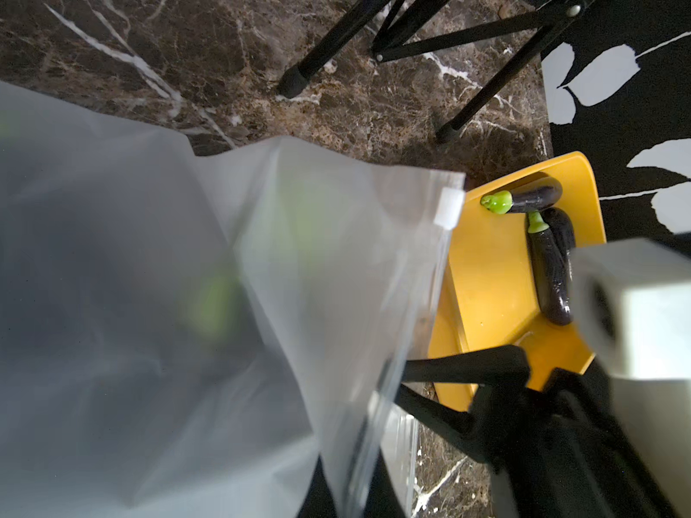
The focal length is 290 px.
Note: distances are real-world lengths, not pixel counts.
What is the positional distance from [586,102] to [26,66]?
0.752 meters

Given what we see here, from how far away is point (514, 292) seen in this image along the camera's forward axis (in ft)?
1.394

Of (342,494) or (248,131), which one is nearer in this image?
(342,494)

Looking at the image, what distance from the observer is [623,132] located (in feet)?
1.637

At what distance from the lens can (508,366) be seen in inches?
5.31

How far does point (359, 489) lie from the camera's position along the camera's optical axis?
6.4 centimetres

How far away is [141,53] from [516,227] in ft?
1.549

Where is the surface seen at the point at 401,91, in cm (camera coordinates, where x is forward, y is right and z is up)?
(32.4, 6.4, 17.8)

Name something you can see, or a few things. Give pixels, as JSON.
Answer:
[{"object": "white slider", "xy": [450, 210]}]

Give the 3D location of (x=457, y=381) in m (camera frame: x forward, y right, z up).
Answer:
(0.143, 0.055, -0.056)

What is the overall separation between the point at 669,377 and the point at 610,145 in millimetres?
636

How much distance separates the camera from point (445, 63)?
0.368 metres

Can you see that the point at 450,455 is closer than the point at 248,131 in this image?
No

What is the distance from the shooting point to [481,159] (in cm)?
40.0

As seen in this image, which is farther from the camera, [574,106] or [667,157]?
[574,106]

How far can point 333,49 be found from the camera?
0.208 metres

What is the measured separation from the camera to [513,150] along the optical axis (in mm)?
448

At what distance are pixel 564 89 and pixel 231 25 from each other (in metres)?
0.627
